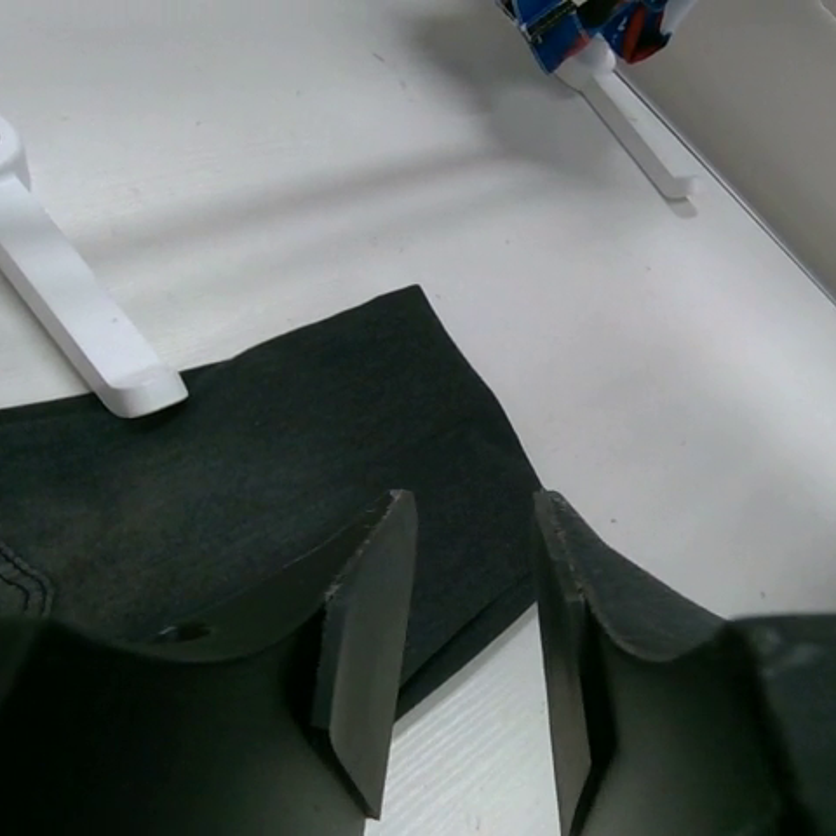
(1) I'm aiming for the cloth at <86, 518>: left or right from here?
Solution: Left
(2) How much farther forward along the approach axis is the cloth at <86, 518> than the fingertips?
Solution: 7.0 cm
